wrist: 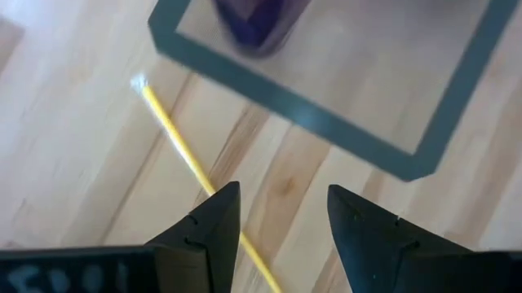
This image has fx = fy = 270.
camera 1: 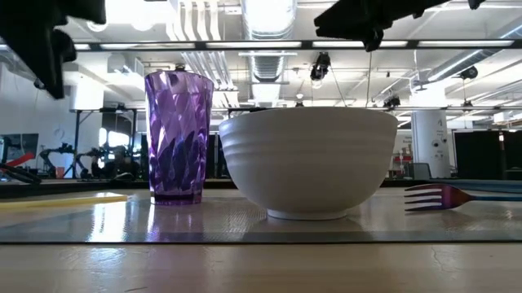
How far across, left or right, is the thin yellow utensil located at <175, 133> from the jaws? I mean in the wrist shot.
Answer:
left by 88 mm
